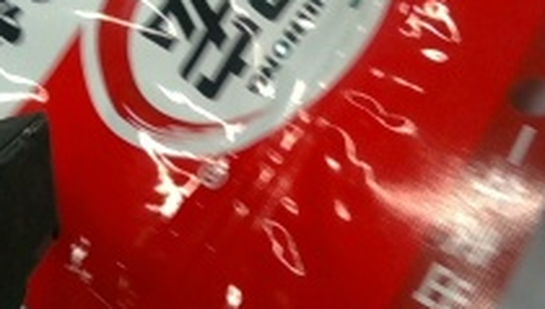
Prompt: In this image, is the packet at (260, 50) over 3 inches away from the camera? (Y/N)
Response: Y

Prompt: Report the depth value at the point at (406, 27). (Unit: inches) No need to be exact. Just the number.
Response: 4

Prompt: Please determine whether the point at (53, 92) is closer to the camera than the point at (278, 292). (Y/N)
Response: N

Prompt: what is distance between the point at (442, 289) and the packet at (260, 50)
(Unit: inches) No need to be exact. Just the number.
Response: 2

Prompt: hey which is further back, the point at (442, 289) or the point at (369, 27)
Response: point at (369, 27)

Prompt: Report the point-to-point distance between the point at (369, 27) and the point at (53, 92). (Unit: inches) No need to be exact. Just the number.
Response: 3

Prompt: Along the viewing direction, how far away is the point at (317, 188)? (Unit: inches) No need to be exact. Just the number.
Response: 4

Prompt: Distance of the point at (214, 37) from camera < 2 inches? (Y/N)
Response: N

